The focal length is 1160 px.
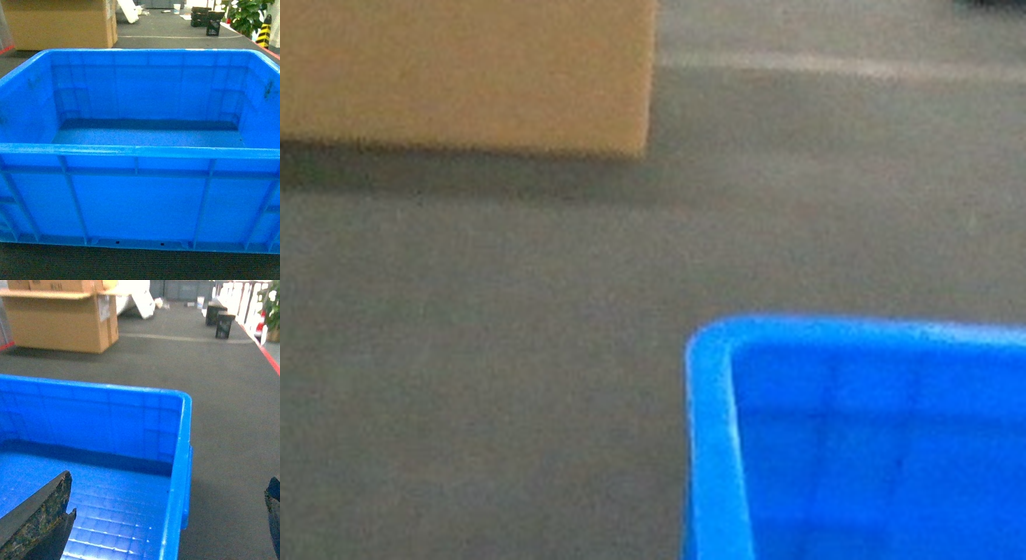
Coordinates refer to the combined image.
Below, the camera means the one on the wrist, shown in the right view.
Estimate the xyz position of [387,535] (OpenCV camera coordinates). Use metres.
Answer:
(-0.131, 0.126, 0.552)

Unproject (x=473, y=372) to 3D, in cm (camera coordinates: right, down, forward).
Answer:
(-11.2, 5.8, 70.7)

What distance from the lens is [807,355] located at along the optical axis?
15.69 inches

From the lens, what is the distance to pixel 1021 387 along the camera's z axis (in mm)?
406

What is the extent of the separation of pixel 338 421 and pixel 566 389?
0.452ft

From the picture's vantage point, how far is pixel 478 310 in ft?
2.57

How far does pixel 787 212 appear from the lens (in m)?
0.98

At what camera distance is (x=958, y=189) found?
106.1 centimetres

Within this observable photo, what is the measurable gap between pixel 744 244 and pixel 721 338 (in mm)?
534

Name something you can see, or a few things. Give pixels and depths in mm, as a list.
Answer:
- dark carpet floor (356, 426): 641 mm

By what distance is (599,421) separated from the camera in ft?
2.19

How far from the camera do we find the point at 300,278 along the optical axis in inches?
32.03

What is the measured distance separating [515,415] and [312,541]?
0.510 ft

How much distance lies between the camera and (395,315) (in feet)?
2.53
